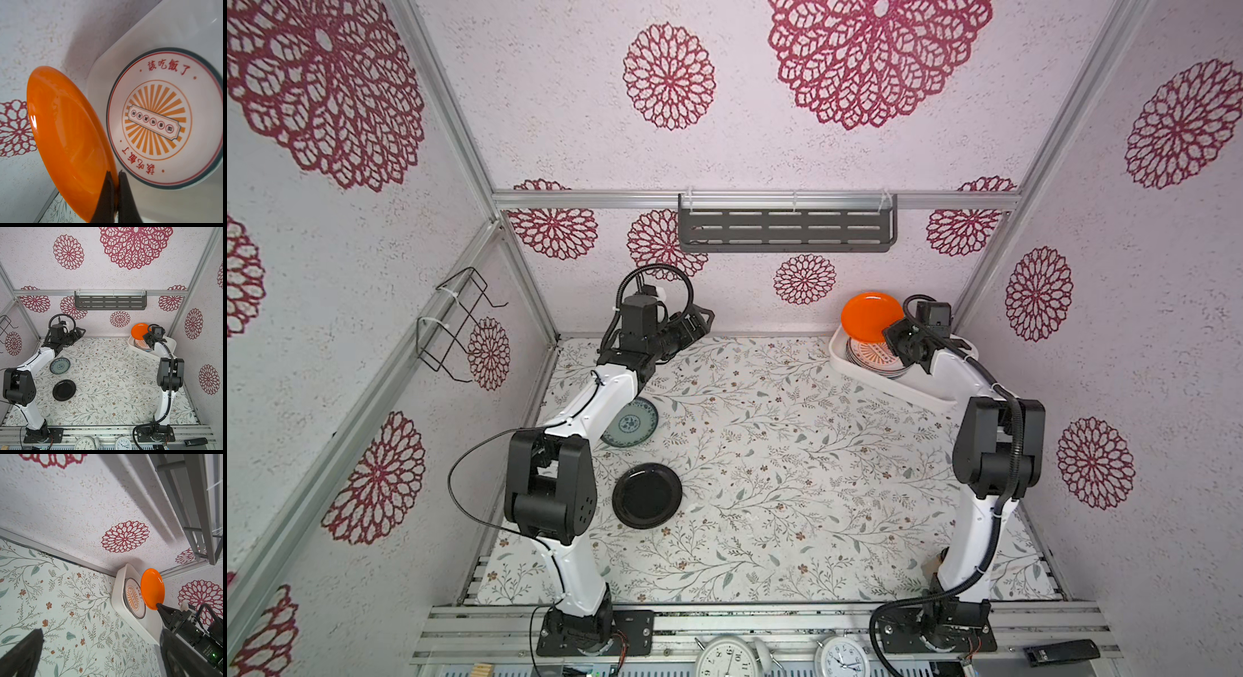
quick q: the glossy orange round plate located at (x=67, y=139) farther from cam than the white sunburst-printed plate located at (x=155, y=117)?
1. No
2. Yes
1
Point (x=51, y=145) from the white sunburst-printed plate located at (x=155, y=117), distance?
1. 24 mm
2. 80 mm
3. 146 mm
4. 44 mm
3
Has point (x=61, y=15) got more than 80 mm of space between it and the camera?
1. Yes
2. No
1
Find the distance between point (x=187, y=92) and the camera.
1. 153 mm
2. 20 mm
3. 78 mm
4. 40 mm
1
